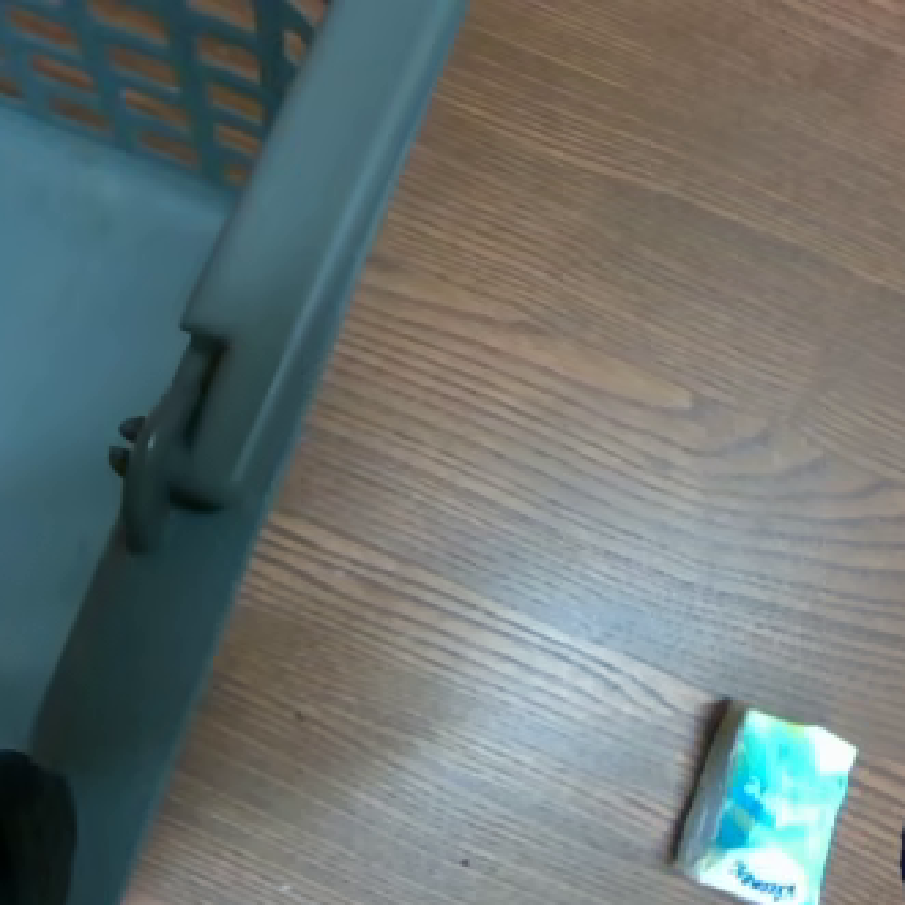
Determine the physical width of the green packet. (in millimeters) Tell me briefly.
roughly 53 millimeters

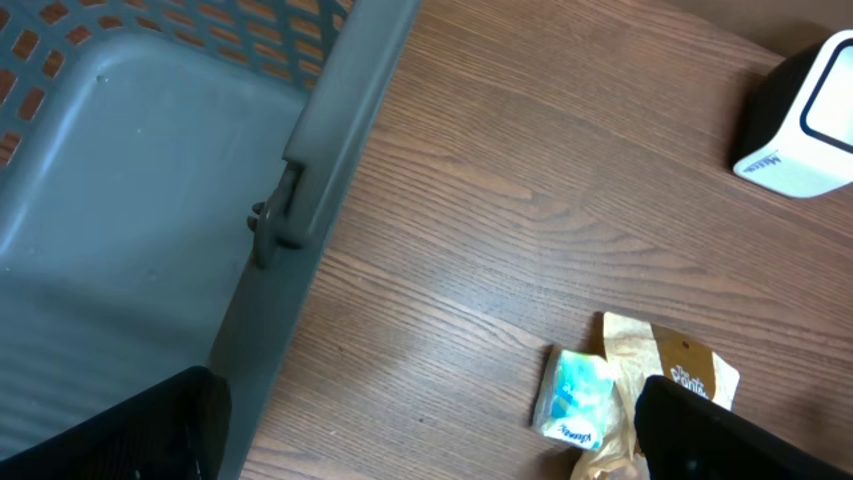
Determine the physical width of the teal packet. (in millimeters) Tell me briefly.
roughly 56 millimeters

